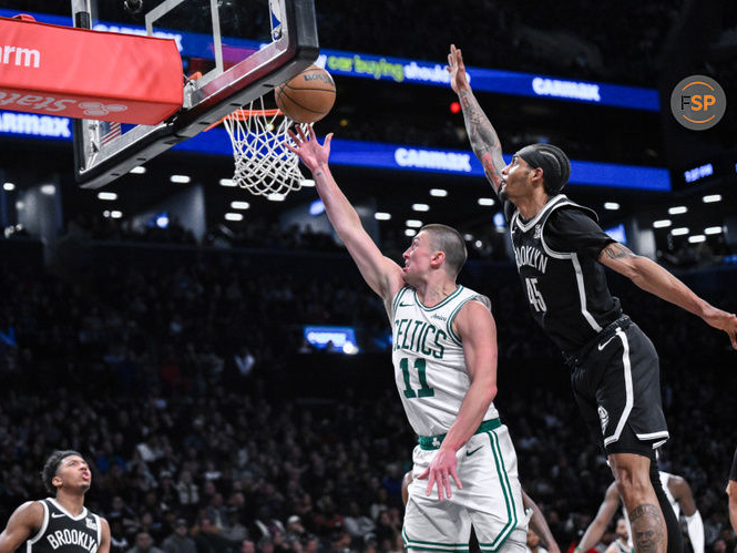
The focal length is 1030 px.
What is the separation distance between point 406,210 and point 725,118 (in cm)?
986

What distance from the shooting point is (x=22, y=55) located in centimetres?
583

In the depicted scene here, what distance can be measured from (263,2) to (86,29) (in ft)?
3.71

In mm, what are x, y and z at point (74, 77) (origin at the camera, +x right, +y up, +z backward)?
(-1699, 1154, -5946)

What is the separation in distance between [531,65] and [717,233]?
33.1 feet

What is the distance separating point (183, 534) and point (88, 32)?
8.61m

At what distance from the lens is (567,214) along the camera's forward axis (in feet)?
15.6

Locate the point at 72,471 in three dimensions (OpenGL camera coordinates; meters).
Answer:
(-2.00, -1.32, -6.94)

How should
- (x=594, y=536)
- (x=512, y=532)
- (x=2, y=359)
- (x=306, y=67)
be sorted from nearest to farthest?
1. (x=512, y=532)
2. (x=306, y=67)
3. (x=594, y=536)
4. (x=2, y=359)

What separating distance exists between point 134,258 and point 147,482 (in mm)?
10651

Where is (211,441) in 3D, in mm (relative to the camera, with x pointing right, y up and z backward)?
(-2637, -2767, -17216)

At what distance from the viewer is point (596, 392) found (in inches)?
187

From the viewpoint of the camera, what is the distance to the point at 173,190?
28.4 meters

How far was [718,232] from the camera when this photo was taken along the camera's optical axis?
34069 millimetres

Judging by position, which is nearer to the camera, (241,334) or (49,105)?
(49,105)

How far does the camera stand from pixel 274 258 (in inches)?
1060

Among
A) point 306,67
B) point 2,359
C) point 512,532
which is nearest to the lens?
point 512,532

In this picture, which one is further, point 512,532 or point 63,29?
point 63,29

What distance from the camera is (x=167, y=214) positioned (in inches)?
1145

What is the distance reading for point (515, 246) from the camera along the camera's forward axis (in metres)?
5.17

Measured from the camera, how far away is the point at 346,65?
25034 mm

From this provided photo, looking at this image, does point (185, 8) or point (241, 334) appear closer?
point (185, 8)

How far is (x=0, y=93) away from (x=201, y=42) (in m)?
1.25
